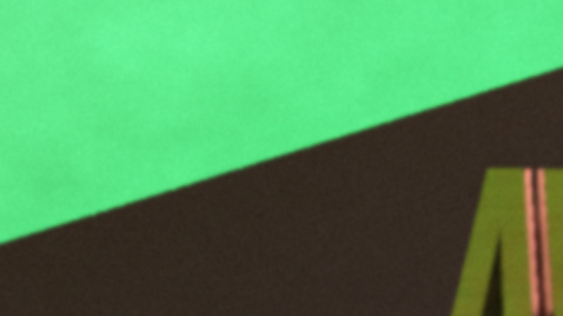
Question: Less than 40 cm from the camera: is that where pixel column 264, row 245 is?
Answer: no

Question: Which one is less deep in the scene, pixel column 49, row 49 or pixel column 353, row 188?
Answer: pixel column 49, row 49

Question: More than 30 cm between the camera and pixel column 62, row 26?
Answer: yes

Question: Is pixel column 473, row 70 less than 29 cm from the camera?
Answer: no

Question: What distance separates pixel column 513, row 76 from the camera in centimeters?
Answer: 51.6 cm

